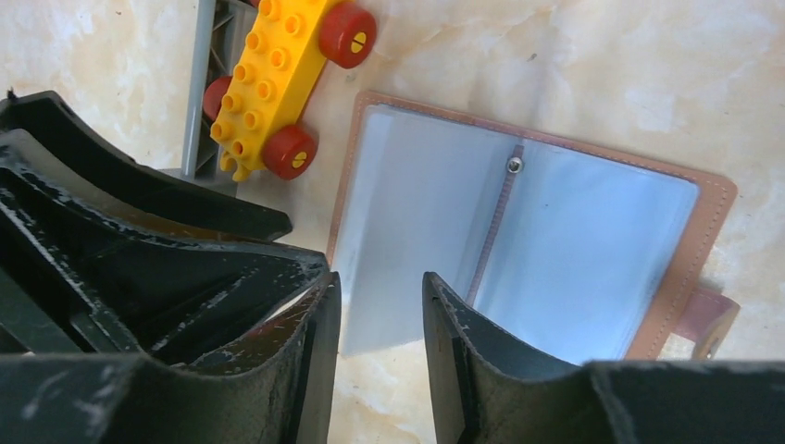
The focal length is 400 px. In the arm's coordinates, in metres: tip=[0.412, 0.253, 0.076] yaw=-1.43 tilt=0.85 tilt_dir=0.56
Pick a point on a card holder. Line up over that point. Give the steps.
Card holder: at (563, 227)
Spot straight below the gripper: (430, 254)
Offset right in the image ≈ 0.060 m
Offset up in the image ≈ 0.017 m
Image right, in the arm's axes = (cos(yaw), sin(yaw)) = (cos(-1.43), sin(-1.43)) = (0.140, -0.990)
Image up, in the arm's axes = (-sin(yaw), cos(yaw)) = (0.990, 0.140)
Move = offset right × image right + offset up × image up = 0.060 × (0.140, -0.990) + 0.017 × (0.990, 0.140) = (0.025, -0.057) m
New position = tip + move = (0.412, 0.253) + (0.025, -0.057) = (0.437, 0.196) m
Distance to move = √(0.025² + (-0.057)²) = 0.062 m
Lined up before the move (within 0.02 m)? 0.062 ≥ 0.02, so no
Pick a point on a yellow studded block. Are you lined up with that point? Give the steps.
Yellow studded block: at (279, 67)
Spot straight below the gripper: (430, 254)
Offset right in the image ≈ -0.060 m
Offset up in the image ≈ 0.087 m
Image right, in the arm's axes = (cos(yaw), sin(yaw)) = (cos(-1.43), sin(-1.43)) = (0.140, -0.990)
Image up, in the arm's axes = (-sin(yaw), cos(yaw)) = (0.990, 0.140)
Move = offset right × image right + offset up × image up = -0.060 × (0.140, -0.990) + 0.087 × (0.990, 0.140) = (0.078, 0.072) m
New position = tip + move = (0.412, 0.253) + (0.078, 0.072) = (0.490, 0.325) m
Distance to move = √(0.078² + 0.072²) = 0.106 m
Lined up (within 0.02 m)? 0.106 ≥ 0.02, so no
